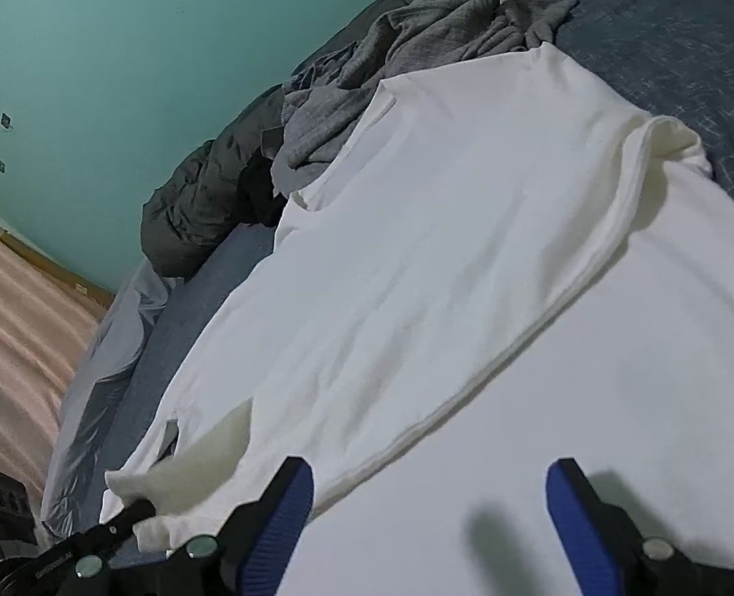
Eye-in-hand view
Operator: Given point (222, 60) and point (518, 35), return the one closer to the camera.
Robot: The closer one is point (518, 35).
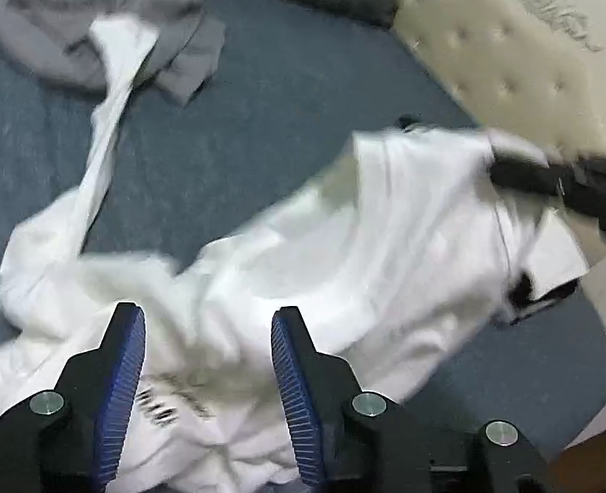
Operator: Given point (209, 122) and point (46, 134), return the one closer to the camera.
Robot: The closer one is point (46, 134).
